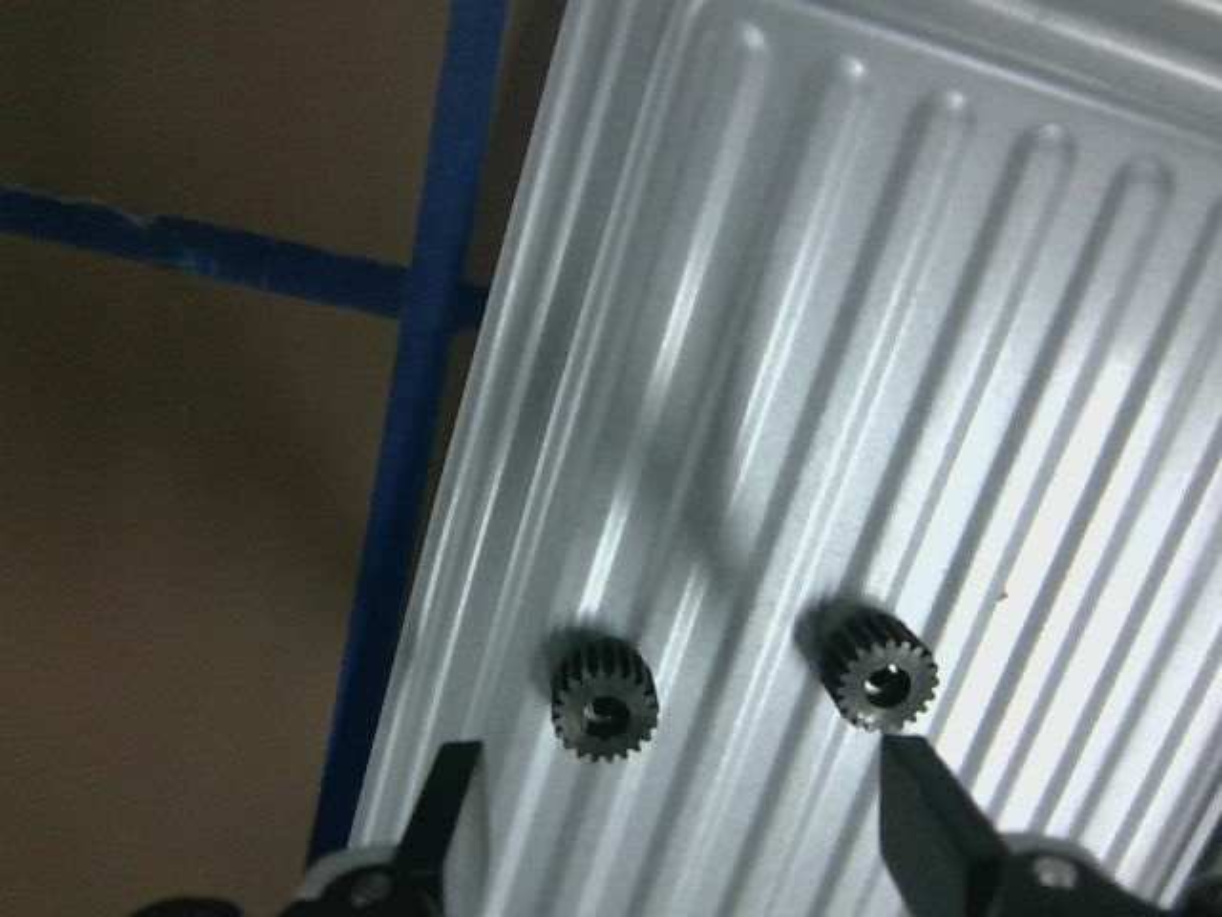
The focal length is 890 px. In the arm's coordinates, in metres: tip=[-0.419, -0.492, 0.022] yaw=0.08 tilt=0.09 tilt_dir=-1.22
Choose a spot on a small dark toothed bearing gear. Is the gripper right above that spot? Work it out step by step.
Small dark toothed bearing gear: pixel (604, 696)
Where the gripper would land: (666, 699)
Offset right in the picture ≈ -0.013 m
Offset up in the picture ≈ 0.007 m
Picture right, in the arm's axes = (cos(yaw), sin(yaw)) = (cos(0.08), sin(0.08)) = (0.997, 0.080)
Picture up, in the arm's axes = (-sin(yaw), cos(yaw)) = (-0.080, 0.997)
Move = offset right * picture right + offset up * picture up = -0.013 * (0.997, 0.080) + 0.007 * (-0.080, 0.997) = (-0.014, 0.006) m
Target = tip + move = (-0.419, -0.492) + (-0.014, 0.006) = (-0.433, -0.486) m
Length of the move = sqrt((-0.014)^2 + 0.006^2) = 0.015 m
Lined up (within 0.02 m)? 0.015 < 0.02, so yes
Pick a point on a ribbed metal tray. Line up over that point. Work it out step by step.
Ribbed metal tray: pixel (854, 314)
Where the gripper would land: (666, 699)
Offset right in the picture ≈ 0.037 m
Offset up in the picture ≈ 0.081 m
Picture right, in the arm's axes = (cos(yaw), sin(yaw)) = (cos(0.08), sin(0.08)) = (0.997, 0.080)
Picture up, in the arm's axes = (-sin(yaw), cos(yaw)) = (-0.080, 0.997)
Move = offset right * picture right + offset up * picture up = 0.037 * (0.997, 0.080) + 0.081 * (-0.080, 0.997) = (0.030, 0.084) m
Target = tip + move = (-0.419, -0.492) + (0.030, 0.084) = (-0.389, -0.408) m
Length of the move = sqrt(0.030^2 + 0.084^2) = 0.089 m
Lined up before moving (within 0.02 m)? 0.089 >= 0.02, so no
